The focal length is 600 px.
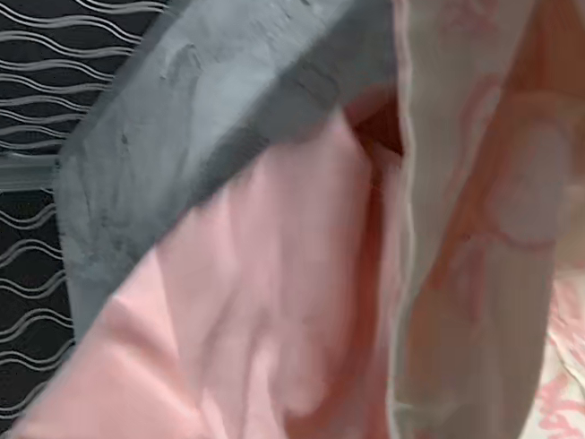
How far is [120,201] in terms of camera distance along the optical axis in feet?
1.937

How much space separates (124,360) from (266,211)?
0.409 feet

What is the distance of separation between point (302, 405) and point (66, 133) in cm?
61.1

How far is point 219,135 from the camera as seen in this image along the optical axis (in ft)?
1.377

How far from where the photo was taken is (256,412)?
25.9 centimetres

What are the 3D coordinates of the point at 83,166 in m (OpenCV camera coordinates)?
(-0.204, -0.052, 0.671)

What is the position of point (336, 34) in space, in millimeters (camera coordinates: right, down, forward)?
(24, -87, 303)

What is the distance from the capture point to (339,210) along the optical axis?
0.751 feet

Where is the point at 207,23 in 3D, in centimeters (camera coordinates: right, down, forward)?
(-5.2, -12.2, 41.8)

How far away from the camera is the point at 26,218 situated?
832mm

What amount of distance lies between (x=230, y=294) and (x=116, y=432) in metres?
0.111

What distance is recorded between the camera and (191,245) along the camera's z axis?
296mm

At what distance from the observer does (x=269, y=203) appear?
0.848 ft

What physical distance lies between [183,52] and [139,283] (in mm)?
191

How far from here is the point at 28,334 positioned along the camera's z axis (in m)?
0.802

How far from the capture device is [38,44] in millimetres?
567
